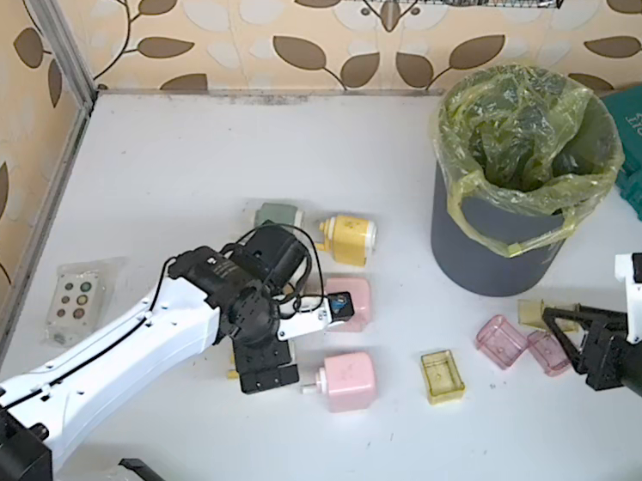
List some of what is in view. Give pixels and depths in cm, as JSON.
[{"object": "yellow transparent shavings tray", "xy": [445, 384], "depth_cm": 87.5}, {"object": "green plastic bin liner", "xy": [522, 151], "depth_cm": 90.5}]
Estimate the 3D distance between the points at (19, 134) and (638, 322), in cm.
95.9
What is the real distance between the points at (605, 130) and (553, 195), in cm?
14.0
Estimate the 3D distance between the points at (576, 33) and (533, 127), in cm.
41.4
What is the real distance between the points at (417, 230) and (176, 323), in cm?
54.7
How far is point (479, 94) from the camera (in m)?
0.859
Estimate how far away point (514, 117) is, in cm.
84.7
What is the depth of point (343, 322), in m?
0.763
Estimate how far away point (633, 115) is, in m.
1.121
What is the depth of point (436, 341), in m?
0.918
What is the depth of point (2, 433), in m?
0.452
